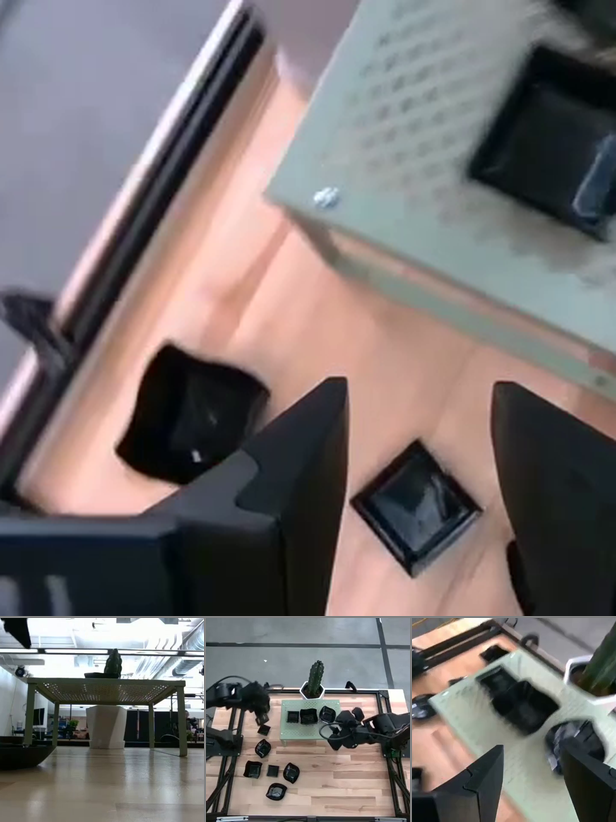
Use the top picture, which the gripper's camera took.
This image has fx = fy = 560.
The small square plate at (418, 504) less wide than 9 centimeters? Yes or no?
Yes
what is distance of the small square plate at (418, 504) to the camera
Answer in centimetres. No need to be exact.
36
